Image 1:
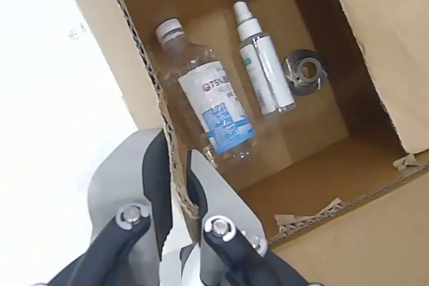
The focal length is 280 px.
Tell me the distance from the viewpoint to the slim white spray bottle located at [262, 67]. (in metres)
0.270m.
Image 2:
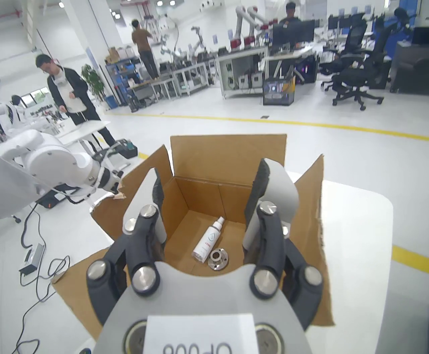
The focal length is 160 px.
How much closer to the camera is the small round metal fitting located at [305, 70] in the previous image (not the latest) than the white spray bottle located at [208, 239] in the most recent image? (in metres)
0.140m.
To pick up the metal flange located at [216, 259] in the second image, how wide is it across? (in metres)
0.055m.
